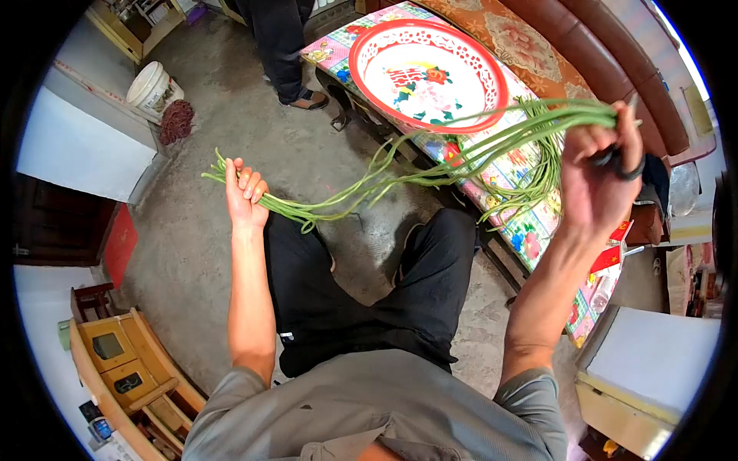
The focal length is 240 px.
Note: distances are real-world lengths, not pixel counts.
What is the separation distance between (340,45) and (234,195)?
20.20 inches

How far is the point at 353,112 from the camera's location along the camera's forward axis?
0.842 meters

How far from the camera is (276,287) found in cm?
45.3

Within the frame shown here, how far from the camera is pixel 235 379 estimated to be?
0.795 feet

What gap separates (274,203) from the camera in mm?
411

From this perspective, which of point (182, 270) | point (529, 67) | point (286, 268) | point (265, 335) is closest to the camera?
point (265, 335)

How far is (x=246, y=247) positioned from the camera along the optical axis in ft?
1.228

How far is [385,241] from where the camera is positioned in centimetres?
99.3

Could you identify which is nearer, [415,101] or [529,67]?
[415,101]

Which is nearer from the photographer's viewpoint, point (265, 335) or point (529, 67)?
point (265, 335)

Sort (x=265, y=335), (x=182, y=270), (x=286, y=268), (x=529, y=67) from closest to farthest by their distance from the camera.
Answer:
(x=265, y=335), (x=286, y=268), (x=529, y=67), (x=182, y=270)

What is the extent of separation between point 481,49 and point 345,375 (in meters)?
0.752

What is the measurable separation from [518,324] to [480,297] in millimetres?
750

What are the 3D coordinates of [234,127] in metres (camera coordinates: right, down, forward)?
(-0.724, -0.542, 0.991)

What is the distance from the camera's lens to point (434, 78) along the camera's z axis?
0.503 metres

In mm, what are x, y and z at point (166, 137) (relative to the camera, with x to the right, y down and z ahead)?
(-1175, -538, 871)

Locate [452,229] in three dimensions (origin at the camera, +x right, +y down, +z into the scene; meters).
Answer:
(0.176, -0.004, 0.502)

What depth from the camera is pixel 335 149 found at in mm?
1001

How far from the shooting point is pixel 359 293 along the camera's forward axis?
994 millimetres

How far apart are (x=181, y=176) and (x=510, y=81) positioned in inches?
59.98

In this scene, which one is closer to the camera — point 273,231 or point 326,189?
point 273,231

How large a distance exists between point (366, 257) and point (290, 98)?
2.585 ft

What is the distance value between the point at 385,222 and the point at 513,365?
78.9 cm
